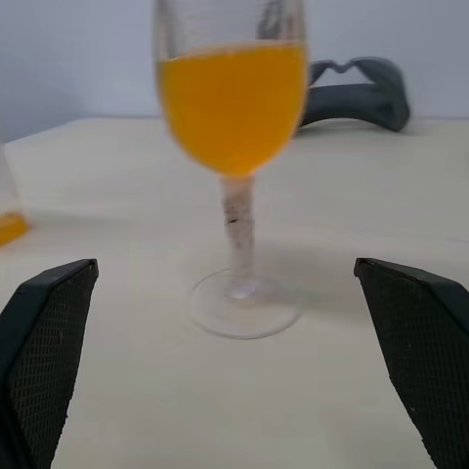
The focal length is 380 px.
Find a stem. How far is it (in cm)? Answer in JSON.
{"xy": [236, 188], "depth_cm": 19.6}
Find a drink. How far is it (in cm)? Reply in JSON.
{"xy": [234, 98], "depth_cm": 15.4}
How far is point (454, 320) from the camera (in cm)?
6.5
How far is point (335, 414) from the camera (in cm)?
15.2
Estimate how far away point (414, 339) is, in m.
0.077
